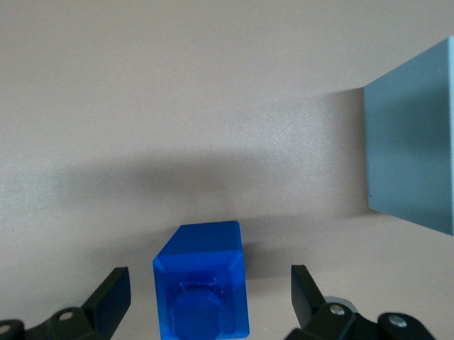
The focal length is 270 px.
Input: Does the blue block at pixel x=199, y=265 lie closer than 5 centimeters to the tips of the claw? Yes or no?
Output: Yes.
